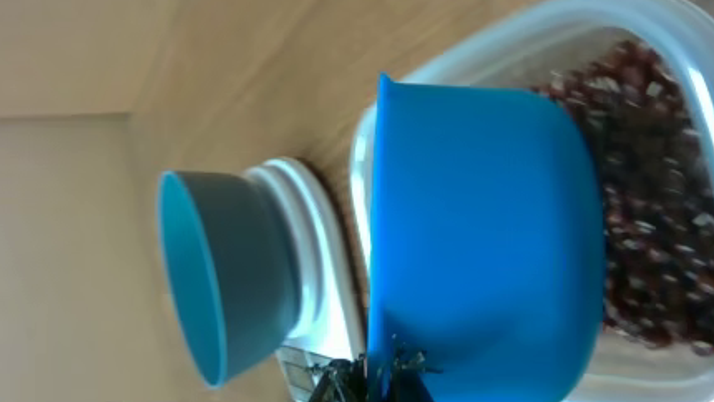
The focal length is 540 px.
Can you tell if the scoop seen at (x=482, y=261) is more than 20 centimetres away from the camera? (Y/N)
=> N
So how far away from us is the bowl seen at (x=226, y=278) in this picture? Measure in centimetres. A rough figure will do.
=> 35 centimetres
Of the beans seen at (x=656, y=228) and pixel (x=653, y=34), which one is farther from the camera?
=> the beans seen at (x=656, y=228)
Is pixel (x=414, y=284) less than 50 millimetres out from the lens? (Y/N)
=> N
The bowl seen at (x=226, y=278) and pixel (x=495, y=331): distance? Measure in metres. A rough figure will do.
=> 0.27 metres
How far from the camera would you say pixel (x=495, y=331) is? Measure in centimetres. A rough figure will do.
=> 10 centimetres
